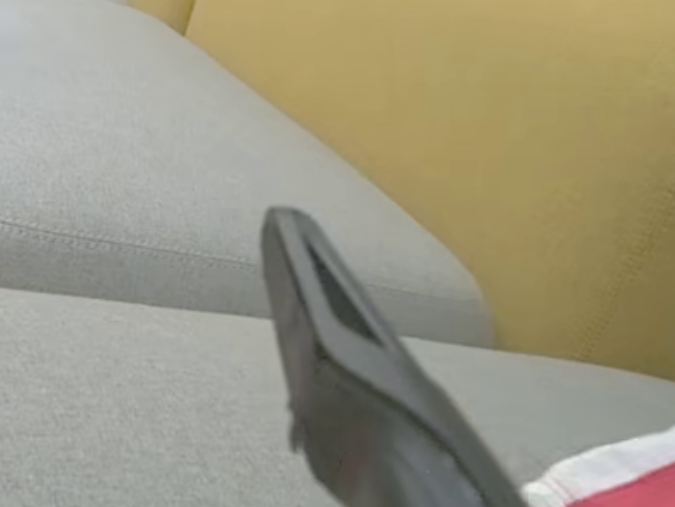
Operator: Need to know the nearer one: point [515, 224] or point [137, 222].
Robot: point [137, 222]
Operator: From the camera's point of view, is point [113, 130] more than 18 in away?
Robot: yes
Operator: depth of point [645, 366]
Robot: 34.4 in
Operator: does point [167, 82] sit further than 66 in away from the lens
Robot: no
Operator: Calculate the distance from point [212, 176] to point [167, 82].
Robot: 12.3 in
